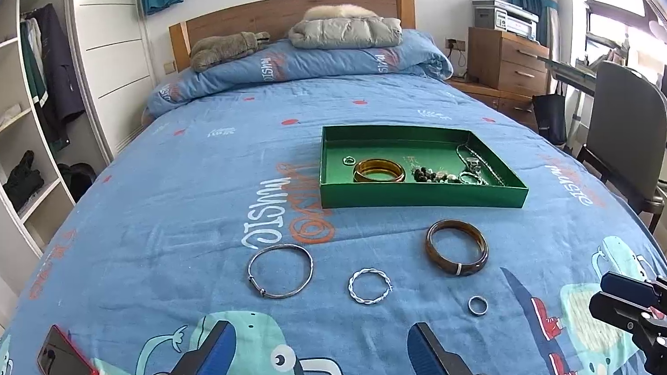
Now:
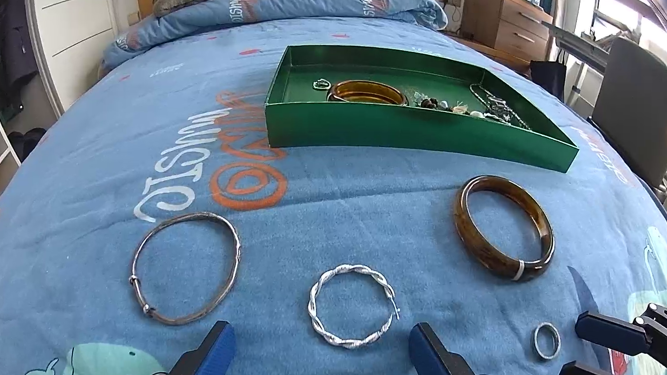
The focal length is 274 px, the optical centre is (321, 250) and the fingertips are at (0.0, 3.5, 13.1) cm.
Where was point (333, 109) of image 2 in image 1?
[359, 187]
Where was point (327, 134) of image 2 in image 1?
[355, 201]
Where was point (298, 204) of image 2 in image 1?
[341, 240]
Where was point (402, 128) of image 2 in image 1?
[399, 195]
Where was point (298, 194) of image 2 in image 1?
[341, 236]
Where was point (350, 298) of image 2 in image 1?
[368, 283]
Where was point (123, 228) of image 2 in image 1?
[235, 251]
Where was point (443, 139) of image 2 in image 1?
[425, 198]
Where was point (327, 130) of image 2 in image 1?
[355, 198]
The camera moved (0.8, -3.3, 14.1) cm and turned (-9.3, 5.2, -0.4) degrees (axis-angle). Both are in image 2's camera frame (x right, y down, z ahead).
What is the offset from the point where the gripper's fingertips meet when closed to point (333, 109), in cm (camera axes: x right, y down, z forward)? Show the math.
Match in image 1: (359, 187)
Lens distortion: too large to triangulate
Depth by eye ≈ 16.6 cm
Right of the camera ≈ 0.8 cm
Down from the camera ≈ -9.4 cm
Offset = (right, down, depth) − fingertips = (0.8, -9.4, 16.6) − (0.0, 3.5, 13.1) = (0.8, -12.9, 3.5) cm
Between the fingers? no
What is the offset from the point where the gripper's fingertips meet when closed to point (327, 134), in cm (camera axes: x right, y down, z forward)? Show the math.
Match in image 1: (355, 201)
Lens distortion: too large to triangulate
Depth by eye ≈ 18.1 cm
Right of the camera ≈ 0.4 cm
Down from the camera ≈ -8.2 cm
Offset = (right, down, depth) − fingertips = (0.4, -8.2, 18.1) − (0.0, 3.5, 13.1) = (0.4, -11.7, 5.0) cm
Between the fingers? no
